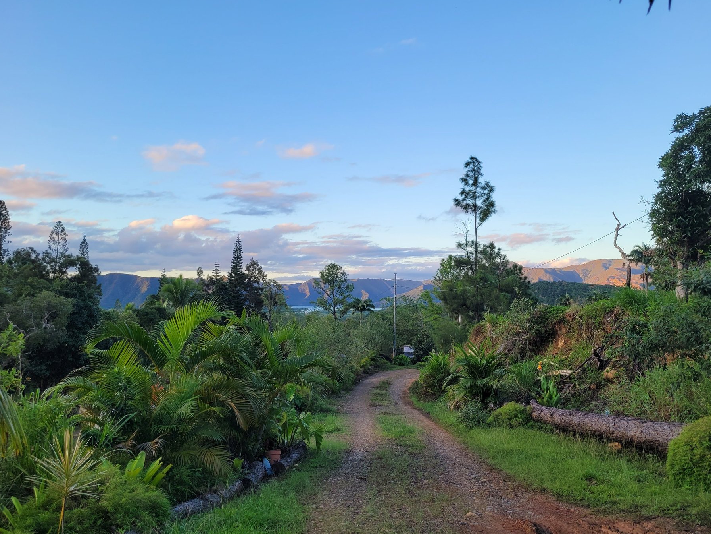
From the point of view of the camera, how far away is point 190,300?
36.2 meters

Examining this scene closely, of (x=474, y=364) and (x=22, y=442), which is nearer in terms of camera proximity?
(x=22, y=442)

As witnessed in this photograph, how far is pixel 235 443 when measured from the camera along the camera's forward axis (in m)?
7.24

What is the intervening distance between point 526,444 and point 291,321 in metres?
5.46

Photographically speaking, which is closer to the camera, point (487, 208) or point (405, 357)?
point (487, 208)

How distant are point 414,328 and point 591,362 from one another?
108 ft

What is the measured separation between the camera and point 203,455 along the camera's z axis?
19.6 feet

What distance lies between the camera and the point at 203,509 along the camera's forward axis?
5.28 m

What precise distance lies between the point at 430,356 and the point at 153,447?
1491 cm

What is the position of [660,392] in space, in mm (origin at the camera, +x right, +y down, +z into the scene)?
(5305, 2180, 7798)

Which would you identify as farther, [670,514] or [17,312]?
[17,312]

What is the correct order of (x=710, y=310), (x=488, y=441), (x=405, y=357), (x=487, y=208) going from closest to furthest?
(x=710, y=310)
(x=488, y=441)
(x=487, y=208)
(x=405, y=357)

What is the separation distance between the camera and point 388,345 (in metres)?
38.6

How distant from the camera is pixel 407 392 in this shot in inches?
769

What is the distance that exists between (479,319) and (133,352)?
28.0 meters

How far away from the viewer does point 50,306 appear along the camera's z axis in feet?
79.0

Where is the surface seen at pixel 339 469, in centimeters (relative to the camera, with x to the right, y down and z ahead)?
(-25, 332, 749)

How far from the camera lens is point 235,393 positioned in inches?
261

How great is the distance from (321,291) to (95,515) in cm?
4948

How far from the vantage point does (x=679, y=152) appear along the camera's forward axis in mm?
16618

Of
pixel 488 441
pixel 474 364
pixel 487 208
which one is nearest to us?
pixel 488 441

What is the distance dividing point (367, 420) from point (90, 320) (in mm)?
22894

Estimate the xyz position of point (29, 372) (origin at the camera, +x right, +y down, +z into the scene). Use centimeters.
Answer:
(-1729, 558, 2451)
